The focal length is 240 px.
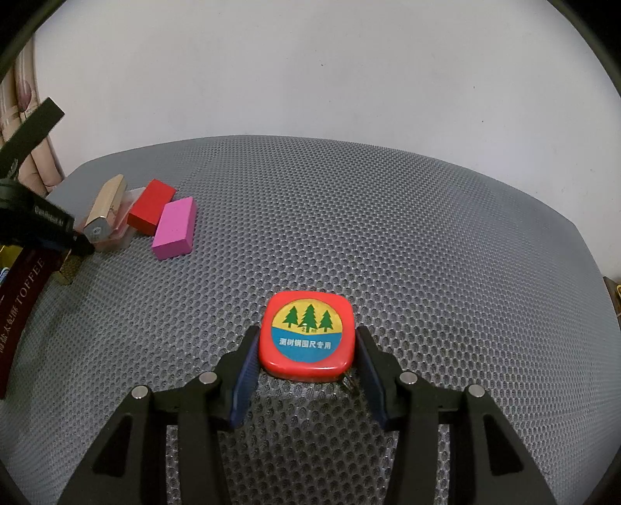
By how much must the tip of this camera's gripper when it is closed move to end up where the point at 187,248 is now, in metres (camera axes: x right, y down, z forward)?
(-0.105, -0.047, 0.048)

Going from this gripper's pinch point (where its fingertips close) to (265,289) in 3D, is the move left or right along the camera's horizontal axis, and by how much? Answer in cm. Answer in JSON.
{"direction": "left", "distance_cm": 3.3}

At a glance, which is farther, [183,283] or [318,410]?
[183,283]

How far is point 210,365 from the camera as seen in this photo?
0.405 feet

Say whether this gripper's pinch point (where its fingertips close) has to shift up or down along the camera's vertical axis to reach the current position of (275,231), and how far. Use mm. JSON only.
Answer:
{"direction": "up", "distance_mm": 61}

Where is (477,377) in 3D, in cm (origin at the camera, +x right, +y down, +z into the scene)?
(10.6, 7.5, 11.3)

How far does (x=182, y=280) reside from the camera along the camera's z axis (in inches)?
6.43

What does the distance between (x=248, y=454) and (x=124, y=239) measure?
23.2 cm

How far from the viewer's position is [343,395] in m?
0.113

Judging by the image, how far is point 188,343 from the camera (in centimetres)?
13.2

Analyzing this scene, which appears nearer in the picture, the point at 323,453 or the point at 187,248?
the point at 323,453

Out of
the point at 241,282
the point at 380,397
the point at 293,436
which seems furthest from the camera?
the point at 241,282

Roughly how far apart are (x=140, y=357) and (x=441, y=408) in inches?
6.90

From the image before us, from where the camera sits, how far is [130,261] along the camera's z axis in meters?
0.177

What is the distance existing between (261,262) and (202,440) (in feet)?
0.448

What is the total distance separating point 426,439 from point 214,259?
6.94 inches

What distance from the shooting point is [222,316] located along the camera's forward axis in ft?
0.476

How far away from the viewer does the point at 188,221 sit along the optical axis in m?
0.185

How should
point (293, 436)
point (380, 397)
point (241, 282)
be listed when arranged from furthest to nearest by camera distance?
1. point (241, 282)
2. point (293, 436)
3. point (380, 397)

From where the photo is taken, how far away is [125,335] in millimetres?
133

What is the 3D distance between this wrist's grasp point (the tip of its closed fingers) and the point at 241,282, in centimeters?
6.5

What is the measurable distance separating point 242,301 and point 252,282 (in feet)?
0.055

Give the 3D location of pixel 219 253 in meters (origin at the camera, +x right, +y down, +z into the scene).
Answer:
(-0.076, -0.006, 0.182)

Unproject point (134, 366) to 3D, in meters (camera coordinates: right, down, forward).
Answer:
(-0.124, 0.073, 0.118)

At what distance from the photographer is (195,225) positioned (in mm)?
203

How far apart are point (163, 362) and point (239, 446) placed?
0.073 meters

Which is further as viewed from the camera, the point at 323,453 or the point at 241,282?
the point at 241,282
